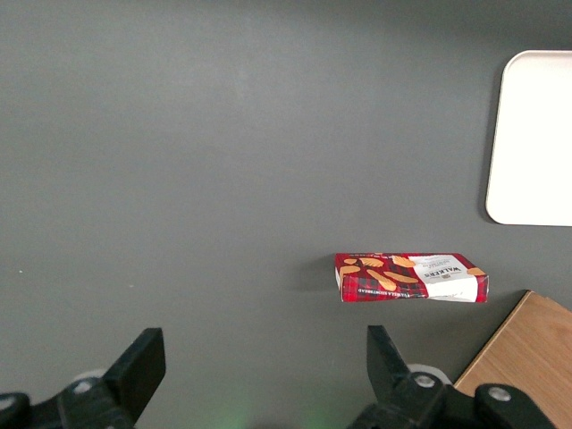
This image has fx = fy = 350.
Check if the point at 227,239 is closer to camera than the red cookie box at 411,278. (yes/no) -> No
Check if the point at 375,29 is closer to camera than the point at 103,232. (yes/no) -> Yes
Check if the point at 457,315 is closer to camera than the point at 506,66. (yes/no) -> No
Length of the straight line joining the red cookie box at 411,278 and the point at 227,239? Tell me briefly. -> Somewhere around 12 inches.
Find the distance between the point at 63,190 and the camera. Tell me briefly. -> It's roughly 23 inches from the lens.
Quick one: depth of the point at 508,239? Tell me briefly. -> Around 23 inches.
